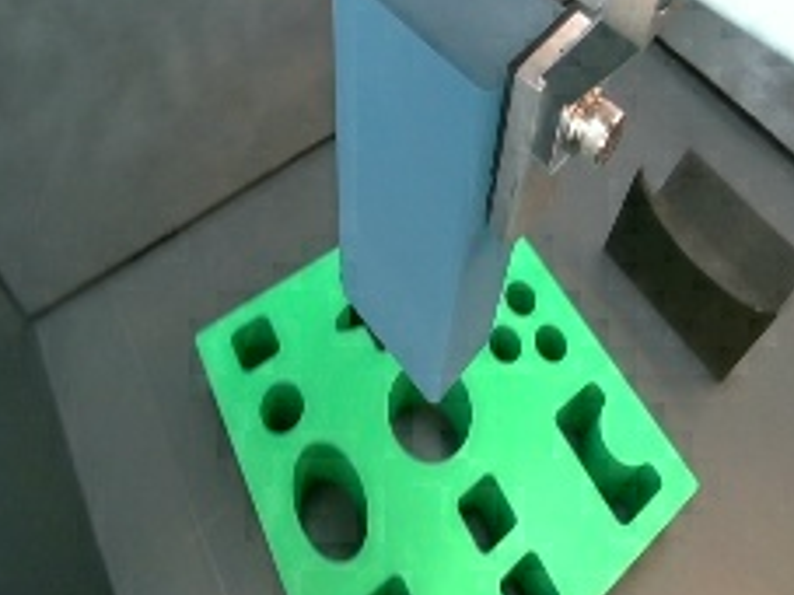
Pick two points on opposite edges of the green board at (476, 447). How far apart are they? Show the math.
True span ≈ 23.6 cm
Edge pixels: (262, 527), (630, 391)
Span in pixels = sqrt((630 - 262)^2 + (527 - 391)^2) = 392 px
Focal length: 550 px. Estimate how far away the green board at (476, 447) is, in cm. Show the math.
Depth = focal length * true span / span in pixels = 550 * 23.6 / 392 = 33.1 cm
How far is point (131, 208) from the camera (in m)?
0.432
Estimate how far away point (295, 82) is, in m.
0.489
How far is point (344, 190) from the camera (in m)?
0.172
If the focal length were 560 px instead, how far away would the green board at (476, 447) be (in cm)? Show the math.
Depth = focal length * true span / span in pixels = 560 * 23.6 / 392 = 33.7 cm
